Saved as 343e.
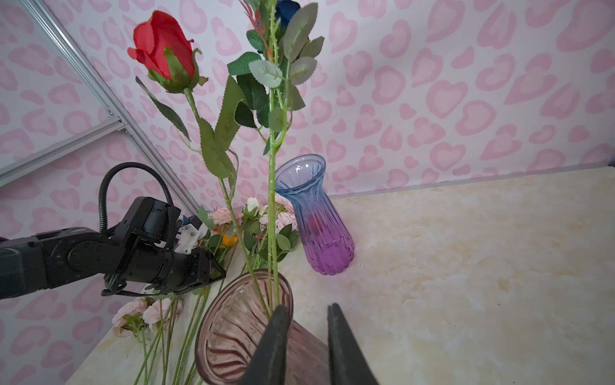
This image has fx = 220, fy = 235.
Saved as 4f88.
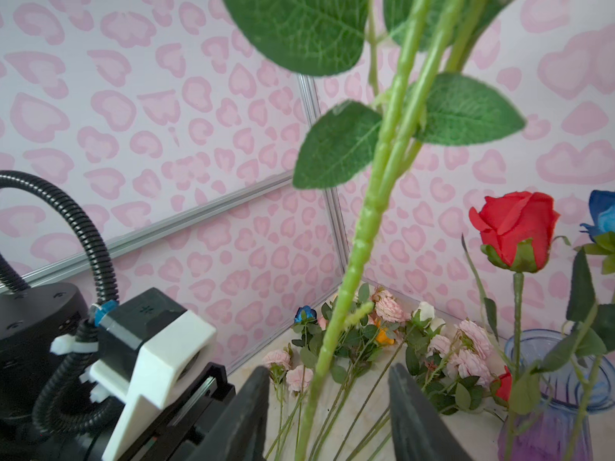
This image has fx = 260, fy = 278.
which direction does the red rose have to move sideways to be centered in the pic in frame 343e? right
